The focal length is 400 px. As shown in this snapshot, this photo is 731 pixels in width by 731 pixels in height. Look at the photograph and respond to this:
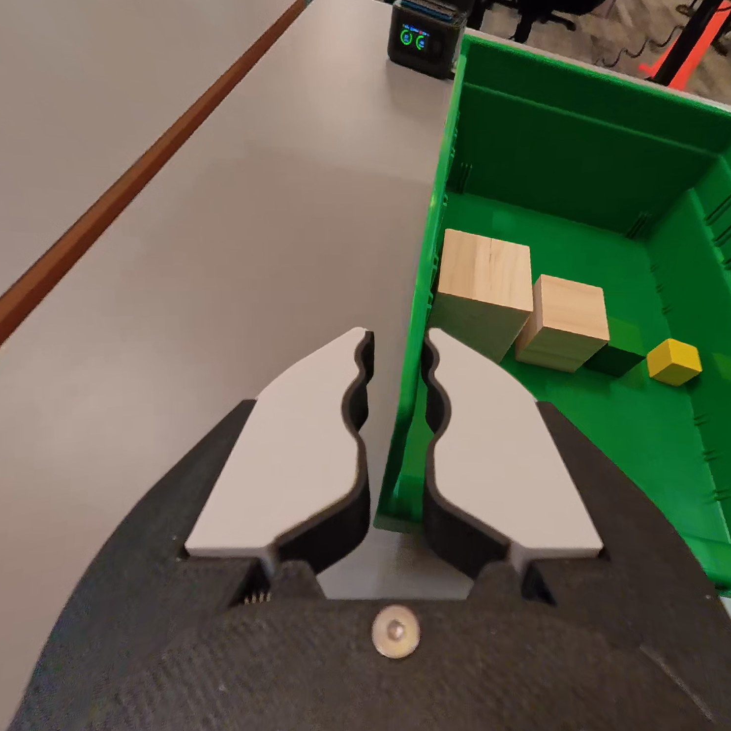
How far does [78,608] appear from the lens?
6.1 cm

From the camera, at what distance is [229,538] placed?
0.222ft

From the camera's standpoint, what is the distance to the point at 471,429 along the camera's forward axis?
3.30 inches

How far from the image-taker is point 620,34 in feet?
9.45

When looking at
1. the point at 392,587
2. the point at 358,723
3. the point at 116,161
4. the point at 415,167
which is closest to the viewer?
the point at 358,723

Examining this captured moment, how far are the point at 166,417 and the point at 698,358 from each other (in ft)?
1.01

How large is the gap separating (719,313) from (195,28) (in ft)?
1.83

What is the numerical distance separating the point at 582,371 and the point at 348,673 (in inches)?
9.47

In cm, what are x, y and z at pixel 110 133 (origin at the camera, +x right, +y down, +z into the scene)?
(-19.2, -17.8, 32.3)

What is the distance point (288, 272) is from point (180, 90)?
0.24 meters

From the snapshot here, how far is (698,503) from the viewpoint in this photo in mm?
202

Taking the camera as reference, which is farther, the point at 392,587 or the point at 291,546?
the point at 392,587

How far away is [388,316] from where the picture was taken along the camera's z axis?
0.25m

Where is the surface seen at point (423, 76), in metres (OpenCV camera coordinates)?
(0.068, -0.329, 0.442)

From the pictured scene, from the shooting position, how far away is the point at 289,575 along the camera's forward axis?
0.06 metres

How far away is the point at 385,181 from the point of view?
327 mm

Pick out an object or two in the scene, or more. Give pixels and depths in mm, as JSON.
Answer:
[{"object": "smaller wooden block", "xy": [567, 324], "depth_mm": 209}, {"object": "yellow cube", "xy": [674, 360], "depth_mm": 226}, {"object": "green bin", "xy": [569, 155], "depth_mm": 287}, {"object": "lit display", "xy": [424, 38], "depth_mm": 416}, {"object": "dark green cube", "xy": [613, 360], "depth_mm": 227}, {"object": "large wooden block", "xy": [485, 283], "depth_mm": 202}]

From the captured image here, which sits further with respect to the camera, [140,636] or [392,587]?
[392,587]
